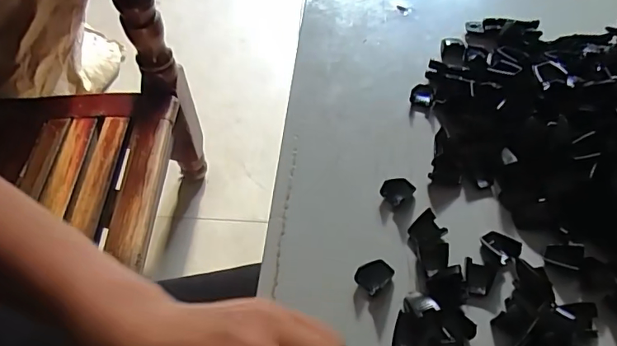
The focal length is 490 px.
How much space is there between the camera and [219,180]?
1.04m

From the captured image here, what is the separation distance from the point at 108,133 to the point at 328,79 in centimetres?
42.9

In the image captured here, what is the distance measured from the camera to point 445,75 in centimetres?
40.8

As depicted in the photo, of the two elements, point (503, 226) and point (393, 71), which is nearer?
point (503, 226)

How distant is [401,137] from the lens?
1.237ft

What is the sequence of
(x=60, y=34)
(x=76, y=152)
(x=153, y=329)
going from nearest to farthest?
(x=153, y=329)
(x=76, y=152)
(x=60, y=34)

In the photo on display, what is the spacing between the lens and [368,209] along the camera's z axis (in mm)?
344

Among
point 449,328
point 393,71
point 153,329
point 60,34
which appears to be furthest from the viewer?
point 60,34

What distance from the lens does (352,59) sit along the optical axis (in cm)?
43.1

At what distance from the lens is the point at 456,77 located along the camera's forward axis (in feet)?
1.33

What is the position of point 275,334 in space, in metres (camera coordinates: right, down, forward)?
(-0.015, 0.074, 0.225)

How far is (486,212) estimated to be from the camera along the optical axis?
0.34m

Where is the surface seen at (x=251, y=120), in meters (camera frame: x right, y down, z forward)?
(-0.131, -0.122, 1.140)

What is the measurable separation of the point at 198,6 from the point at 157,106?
93.0 cm

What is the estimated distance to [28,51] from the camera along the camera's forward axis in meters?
0.85

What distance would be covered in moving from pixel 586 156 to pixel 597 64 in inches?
3.97

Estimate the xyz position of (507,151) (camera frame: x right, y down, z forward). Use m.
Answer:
(0.141, -0.015, 0.347)

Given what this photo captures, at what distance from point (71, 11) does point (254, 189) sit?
0.47m

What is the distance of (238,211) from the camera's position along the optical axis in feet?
3.33

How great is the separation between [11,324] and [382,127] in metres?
0.36

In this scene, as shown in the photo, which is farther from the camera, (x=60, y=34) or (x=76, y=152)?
(x=60, y=34)

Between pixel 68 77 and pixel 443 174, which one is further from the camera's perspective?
pixel 68 77

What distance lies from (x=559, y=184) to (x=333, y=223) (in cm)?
15.3
